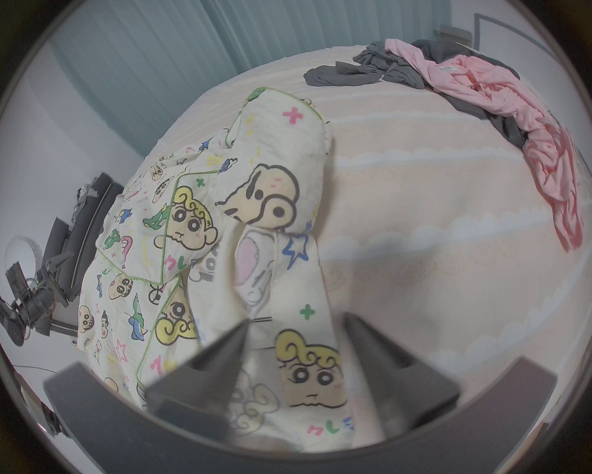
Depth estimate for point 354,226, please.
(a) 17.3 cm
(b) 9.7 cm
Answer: (b)
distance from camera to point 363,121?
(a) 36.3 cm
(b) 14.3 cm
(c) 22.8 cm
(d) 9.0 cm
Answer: (b)
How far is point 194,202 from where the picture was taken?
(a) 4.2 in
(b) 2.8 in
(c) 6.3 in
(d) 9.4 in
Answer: (a)
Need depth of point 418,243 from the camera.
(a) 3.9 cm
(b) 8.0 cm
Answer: (b)
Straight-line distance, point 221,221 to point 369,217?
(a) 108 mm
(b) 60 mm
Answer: (a)
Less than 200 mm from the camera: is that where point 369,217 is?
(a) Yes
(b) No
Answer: (a)
